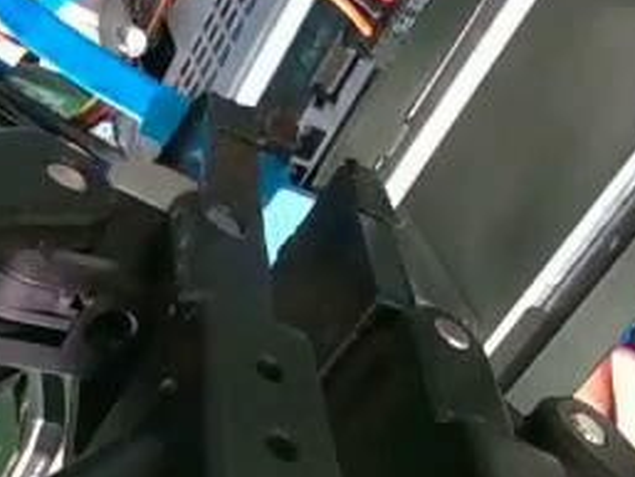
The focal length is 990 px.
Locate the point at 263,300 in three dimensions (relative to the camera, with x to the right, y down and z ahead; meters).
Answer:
(-0.006, 0.006, 0.102)

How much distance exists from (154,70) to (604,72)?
114 mm

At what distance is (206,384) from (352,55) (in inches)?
4.87

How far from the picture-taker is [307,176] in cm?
21.0

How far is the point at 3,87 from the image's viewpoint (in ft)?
0.900

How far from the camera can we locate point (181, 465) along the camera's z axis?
3.20 inches

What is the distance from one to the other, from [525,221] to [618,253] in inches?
1.49

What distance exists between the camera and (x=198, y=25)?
240 mm

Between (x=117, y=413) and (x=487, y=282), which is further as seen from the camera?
(x=487, y=282)

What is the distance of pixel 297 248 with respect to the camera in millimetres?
152

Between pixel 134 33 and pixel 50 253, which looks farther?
pixel 134 33

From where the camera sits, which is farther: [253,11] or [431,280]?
[253,11]

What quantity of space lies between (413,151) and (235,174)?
90 millimetres

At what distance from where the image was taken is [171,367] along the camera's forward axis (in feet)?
0.314

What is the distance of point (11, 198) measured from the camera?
0.324 ft

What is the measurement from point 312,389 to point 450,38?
0.126m

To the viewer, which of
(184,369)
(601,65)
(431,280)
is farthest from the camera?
(601,65)

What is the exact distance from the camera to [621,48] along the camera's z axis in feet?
0.810

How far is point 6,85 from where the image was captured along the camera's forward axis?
0.275 meters

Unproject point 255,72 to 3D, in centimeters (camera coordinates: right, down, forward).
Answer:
(-1.3, -3.4, 20.1)

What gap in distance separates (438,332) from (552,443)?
1.8cm

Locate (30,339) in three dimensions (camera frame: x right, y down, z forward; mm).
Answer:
(-33, 12, 109)

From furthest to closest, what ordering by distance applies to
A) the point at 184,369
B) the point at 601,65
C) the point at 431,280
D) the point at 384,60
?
the point at 601,65
the point at 384,60
the point at 431,280
the point at 184,369
